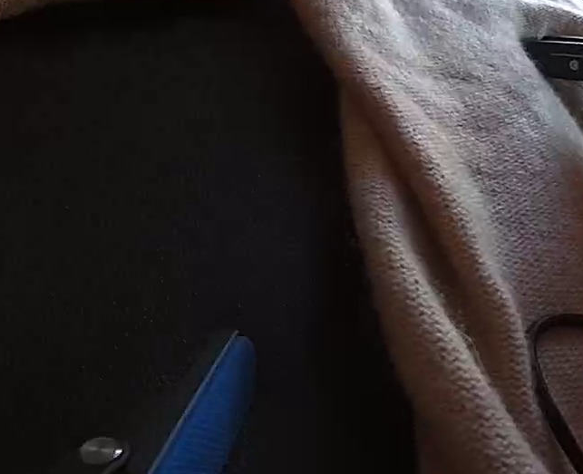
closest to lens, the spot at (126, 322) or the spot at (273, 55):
The spot at (126, 322)
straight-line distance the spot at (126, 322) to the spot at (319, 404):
0.051 meters
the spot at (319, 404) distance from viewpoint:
0.134 meters
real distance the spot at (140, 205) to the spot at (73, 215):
0.019 meters
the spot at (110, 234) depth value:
0.145 meters
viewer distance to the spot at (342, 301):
0.151 meters
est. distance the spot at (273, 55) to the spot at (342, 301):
0.098 meters
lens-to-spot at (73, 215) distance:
0.145 meters
